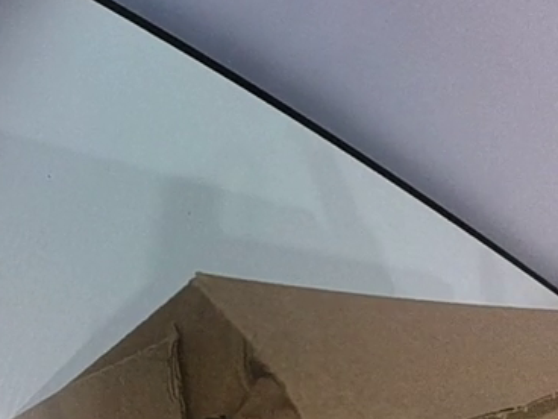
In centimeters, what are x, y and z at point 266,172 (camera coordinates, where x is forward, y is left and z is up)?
(41.1, 1.0, 2.9)

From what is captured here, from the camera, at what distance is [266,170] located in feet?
1.351

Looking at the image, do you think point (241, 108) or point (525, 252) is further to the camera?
point (525, 252)

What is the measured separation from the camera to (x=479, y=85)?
1.618 feet

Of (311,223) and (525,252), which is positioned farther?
(525,252)

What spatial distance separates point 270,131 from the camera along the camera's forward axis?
1.435 ft

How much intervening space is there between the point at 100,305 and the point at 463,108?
412 millimetres

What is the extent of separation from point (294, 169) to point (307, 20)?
0.466 ft

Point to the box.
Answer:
(388, 383)

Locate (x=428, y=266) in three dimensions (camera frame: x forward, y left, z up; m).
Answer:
(0.492, -0.145, -0.056)

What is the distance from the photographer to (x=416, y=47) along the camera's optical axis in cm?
46.9

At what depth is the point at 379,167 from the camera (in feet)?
1.941

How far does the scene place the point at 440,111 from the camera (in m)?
0.525

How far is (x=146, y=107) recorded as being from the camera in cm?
36.5

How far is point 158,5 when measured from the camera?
45.5 cm

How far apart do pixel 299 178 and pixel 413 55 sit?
17.2 centimetres

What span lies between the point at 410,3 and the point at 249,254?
0.871 ft

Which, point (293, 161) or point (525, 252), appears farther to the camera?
point (525, 252)
